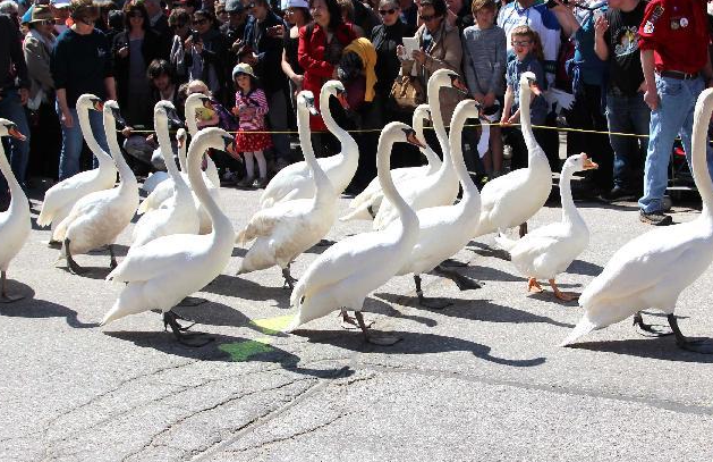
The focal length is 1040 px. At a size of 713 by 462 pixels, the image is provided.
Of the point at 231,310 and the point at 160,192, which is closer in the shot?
the point at 231,310

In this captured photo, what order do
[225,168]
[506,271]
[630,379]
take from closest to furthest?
[630,379], [506,271], [225,168]

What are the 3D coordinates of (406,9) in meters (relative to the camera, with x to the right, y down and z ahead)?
(0.56, -2.48, 11.62)

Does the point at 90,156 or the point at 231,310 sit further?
the point at 90,156

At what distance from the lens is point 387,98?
10886 mm

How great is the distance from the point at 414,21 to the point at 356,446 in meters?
7.39

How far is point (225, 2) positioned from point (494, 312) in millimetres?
7798

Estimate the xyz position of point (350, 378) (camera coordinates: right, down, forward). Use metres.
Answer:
(-0.03, 0.80, 5.67)

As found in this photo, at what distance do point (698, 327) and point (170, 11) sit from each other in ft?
31.9

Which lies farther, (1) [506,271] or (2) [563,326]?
(1) [506,271]

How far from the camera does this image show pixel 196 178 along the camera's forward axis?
6.95 m

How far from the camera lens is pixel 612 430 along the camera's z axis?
15.6 feet

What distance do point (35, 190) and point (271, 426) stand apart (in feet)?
26.6

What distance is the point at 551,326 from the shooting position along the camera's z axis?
6.39 metres

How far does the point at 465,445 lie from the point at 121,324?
9.83 ft

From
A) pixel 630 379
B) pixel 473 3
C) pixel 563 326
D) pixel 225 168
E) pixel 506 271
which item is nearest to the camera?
pixel 630 379

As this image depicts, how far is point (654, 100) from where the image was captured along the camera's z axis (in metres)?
8.54

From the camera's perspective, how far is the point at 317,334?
648cm

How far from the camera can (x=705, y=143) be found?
630cm

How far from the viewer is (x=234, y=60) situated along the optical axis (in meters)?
12.2

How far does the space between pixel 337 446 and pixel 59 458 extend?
128 centimetres

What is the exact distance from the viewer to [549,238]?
6.72 metres

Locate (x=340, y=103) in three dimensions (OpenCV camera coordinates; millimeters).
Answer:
(-165, -1326, 10886)
